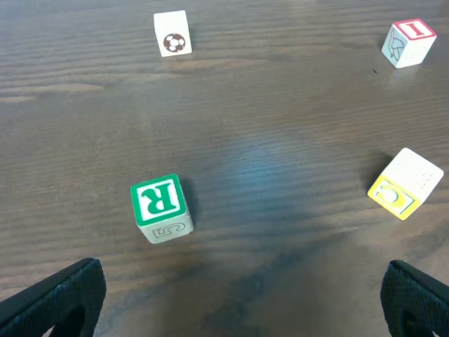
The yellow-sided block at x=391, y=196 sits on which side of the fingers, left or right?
right

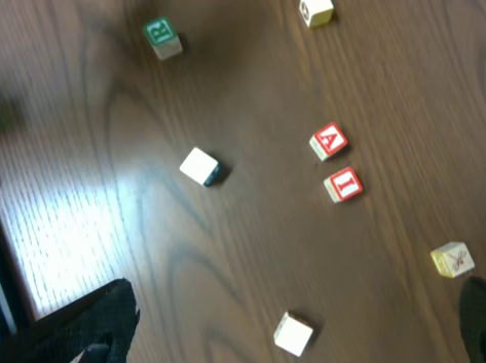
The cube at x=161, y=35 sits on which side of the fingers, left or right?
left

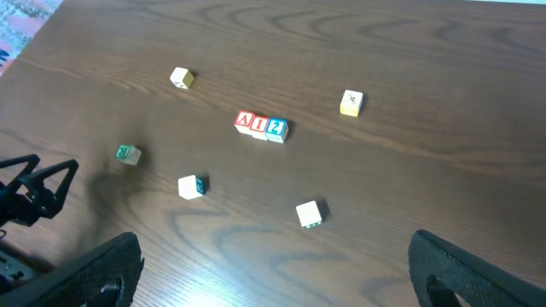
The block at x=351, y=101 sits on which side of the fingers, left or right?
right

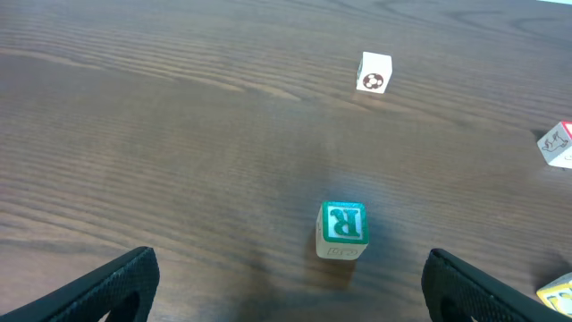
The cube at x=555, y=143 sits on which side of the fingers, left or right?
right

